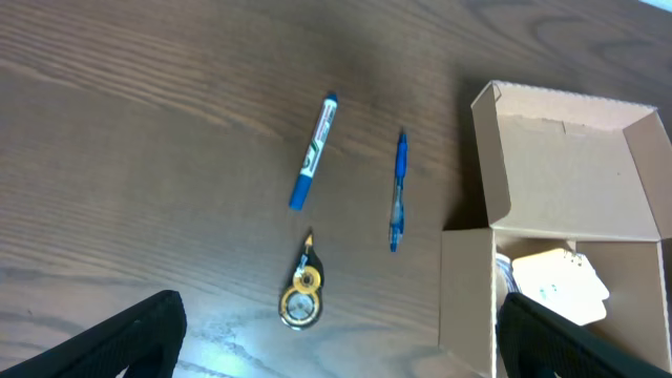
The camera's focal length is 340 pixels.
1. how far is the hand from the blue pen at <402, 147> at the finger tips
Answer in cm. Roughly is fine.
33 cm.
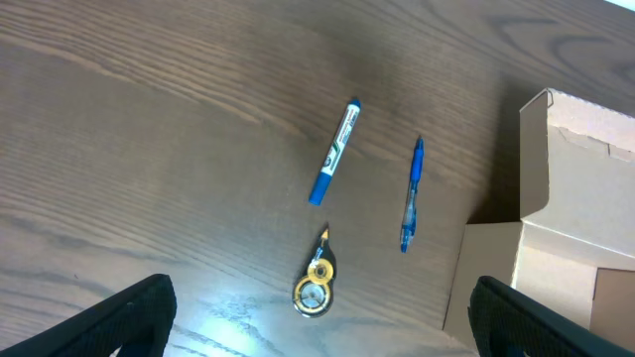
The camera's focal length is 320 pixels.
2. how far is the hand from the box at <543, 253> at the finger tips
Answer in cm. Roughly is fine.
43 cm.
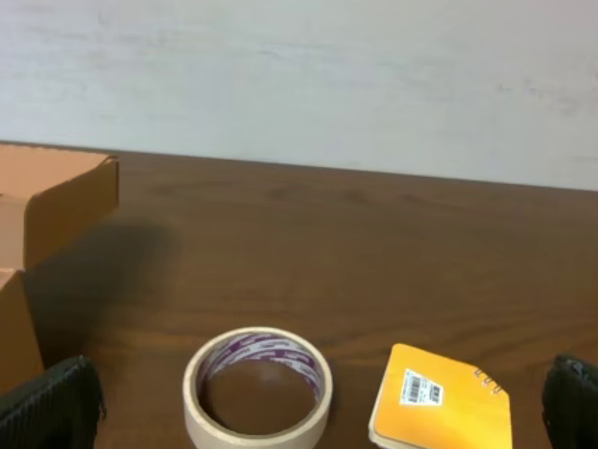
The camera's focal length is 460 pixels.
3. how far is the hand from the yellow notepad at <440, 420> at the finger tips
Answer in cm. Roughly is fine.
21 cm.
